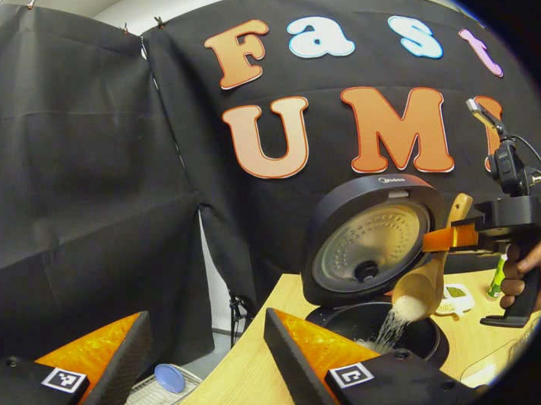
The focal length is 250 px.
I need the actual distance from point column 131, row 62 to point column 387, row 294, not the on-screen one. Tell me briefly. About 1191 millimetres apart.
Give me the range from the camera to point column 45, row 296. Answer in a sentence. I'd estimate 342 millimetres.
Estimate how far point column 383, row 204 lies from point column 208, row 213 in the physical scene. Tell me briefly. Just about 861 millimetres.
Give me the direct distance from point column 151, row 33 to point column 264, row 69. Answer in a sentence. My estimate is 617 millimetres.
